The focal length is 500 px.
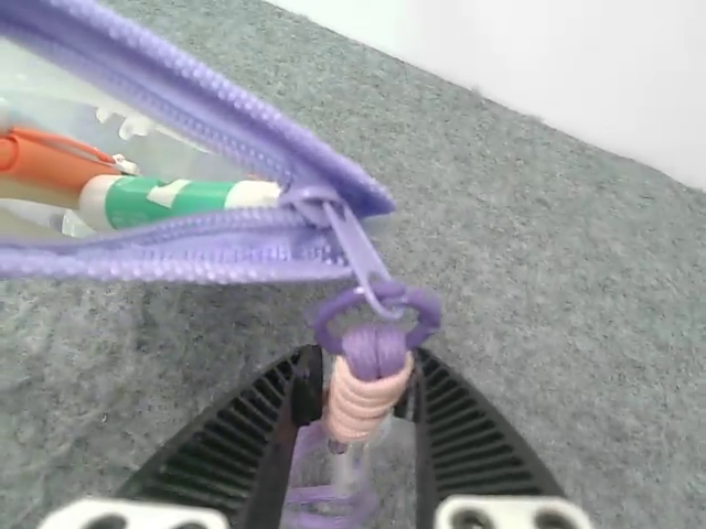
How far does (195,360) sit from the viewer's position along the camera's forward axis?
0.232 metres

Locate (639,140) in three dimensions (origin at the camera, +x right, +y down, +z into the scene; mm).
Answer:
(222, -100, 401)

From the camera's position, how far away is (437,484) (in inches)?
3.25

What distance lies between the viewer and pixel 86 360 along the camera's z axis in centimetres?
22.2

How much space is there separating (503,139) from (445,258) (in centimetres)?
13.8

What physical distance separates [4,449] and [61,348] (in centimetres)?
4.5

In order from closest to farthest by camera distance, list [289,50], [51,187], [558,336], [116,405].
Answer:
1. [51,187]
2. [116,405]
3. [558,336]
4. [289,50]

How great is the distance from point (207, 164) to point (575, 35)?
0.281 meters

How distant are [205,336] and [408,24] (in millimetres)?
305

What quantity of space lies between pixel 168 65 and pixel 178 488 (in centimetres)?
6.5

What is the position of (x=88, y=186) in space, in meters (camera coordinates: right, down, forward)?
(-0.087, -0.025, 0.158)

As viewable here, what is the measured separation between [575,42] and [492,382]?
26.8 cm

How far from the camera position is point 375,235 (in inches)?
11.85

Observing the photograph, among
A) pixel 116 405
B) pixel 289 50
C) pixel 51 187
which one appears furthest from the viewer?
pixel 289 50

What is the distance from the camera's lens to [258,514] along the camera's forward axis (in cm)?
8.1

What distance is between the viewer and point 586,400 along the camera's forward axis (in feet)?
0.874

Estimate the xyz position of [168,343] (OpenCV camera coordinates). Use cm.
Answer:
(-9.2, 3.7, 23.4)

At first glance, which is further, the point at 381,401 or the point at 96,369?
the point at 96,369

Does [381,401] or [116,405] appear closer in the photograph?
[381,401]

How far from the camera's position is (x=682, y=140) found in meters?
0.390

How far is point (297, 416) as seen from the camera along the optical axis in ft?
0.379

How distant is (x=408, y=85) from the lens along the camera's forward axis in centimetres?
40.0

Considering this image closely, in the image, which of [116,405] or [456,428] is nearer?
[456,428]
